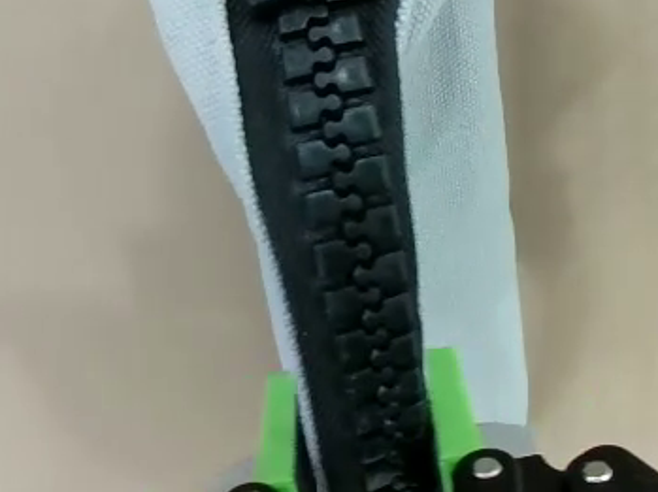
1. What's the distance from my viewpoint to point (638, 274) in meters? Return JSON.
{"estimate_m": 0.218}
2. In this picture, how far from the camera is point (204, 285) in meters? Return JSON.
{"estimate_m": 0.220}
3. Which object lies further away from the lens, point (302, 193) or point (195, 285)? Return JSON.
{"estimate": "point (195, 285)"}
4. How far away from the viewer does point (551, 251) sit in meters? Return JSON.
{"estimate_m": 0.214}
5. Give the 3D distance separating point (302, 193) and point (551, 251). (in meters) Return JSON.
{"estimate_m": 0.129}
